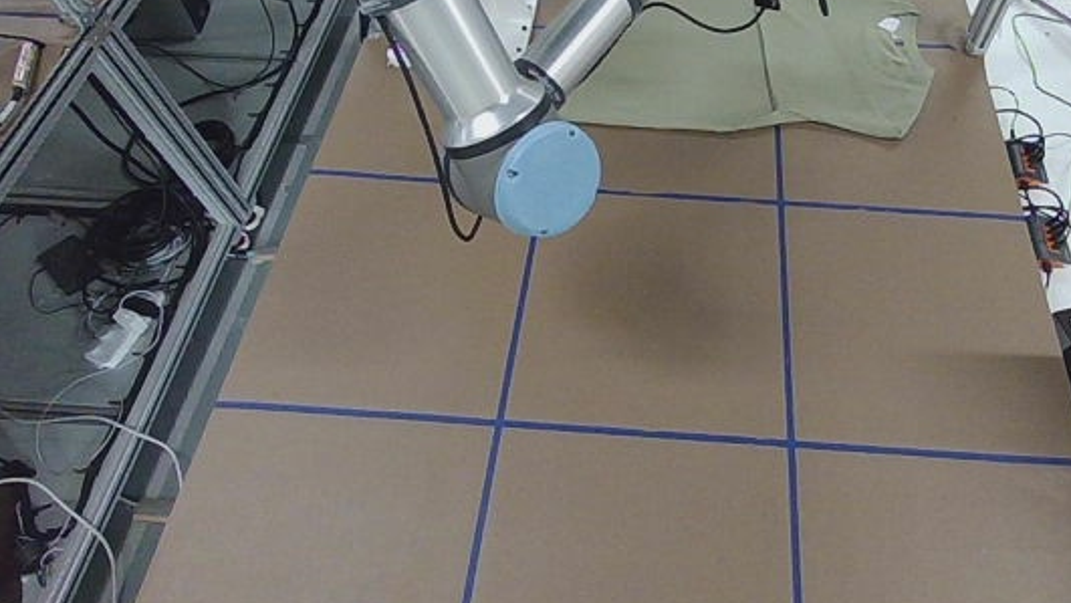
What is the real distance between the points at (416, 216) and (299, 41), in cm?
157.1
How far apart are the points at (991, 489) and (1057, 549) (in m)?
0.10
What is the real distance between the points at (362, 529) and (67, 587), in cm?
113.9
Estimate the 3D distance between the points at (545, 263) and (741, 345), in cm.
32.8
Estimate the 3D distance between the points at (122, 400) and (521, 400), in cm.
131.8
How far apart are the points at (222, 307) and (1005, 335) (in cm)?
194.8
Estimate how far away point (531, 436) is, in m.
1.01
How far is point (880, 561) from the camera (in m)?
0.92
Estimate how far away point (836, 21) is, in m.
1.50
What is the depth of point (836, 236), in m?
1.20
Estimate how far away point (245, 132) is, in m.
2.27
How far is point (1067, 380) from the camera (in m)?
1.07
